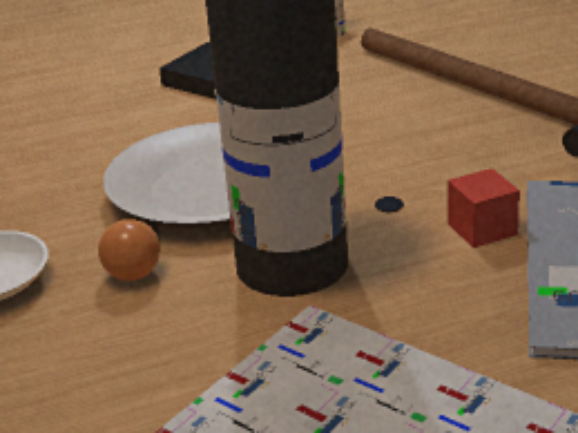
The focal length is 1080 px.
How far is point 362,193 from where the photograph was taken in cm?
93.1

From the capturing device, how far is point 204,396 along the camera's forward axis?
2.281 feet

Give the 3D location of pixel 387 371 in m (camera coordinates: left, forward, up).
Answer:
(-0.064, 0.701, -0.101)

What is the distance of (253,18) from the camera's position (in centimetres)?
69.6

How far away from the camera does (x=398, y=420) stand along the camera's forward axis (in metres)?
0.66

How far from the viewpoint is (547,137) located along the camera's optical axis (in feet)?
3.26

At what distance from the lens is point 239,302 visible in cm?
80.7

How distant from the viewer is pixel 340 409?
0.67 m

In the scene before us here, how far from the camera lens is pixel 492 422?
2.143 ft

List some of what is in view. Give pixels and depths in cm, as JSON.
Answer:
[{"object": "hammer", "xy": [521, 92], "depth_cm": 103.5}]
